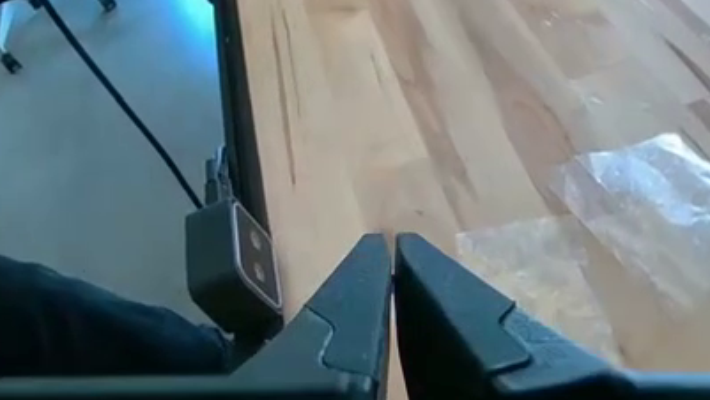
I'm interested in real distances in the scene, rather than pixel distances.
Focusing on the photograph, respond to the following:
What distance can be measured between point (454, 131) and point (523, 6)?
0.375 feet

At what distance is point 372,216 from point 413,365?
21.8 centimetres

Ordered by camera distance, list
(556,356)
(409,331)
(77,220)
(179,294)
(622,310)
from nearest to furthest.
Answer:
(556,356) → (409,331) → (622,310) → (179,294) → (77,220)

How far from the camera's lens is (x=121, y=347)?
0.782m

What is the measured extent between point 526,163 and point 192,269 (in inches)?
6.94

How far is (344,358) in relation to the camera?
62 mm

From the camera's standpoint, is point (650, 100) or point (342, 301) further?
point (650, 100)

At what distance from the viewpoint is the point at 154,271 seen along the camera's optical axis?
1.260 metres

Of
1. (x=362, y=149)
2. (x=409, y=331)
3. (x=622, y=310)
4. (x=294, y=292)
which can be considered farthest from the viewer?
(x=362, y=149)

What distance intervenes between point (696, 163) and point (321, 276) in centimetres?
19.1

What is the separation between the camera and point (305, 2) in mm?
435

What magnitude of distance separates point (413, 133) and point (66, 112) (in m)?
1.631

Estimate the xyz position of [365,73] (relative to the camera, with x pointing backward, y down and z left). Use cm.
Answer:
(-37.3, -8.3, -0.7)

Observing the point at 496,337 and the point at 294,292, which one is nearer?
the point at 496,337

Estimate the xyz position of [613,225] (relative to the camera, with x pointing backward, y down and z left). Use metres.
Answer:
(-0.272, 0.012, -0.121)

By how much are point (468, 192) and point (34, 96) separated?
6.057 feet

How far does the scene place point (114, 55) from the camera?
1.777m

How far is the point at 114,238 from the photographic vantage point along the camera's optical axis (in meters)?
1.347

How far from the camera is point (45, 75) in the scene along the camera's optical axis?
1.821 metres

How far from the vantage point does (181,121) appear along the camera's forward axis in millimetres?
1511

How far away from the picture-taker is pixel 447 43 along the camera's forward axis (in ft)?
1.213

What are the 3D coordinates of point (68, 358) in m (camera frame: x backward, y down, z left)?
(-0.705, 0.194, 0.352)
